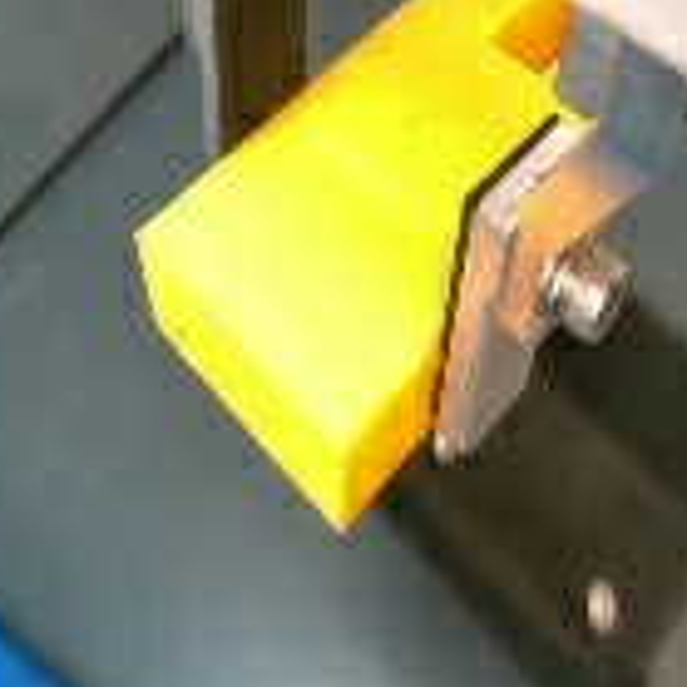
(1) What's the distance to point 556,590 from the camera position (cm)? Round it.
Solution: 29
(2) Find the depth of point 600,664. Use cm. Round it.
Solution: 22
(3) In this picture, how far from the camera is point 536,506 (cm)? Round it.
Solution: 31
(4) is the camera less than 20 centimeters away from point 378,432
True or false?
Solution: true
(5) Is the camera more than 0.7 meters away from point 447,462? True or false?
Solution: false
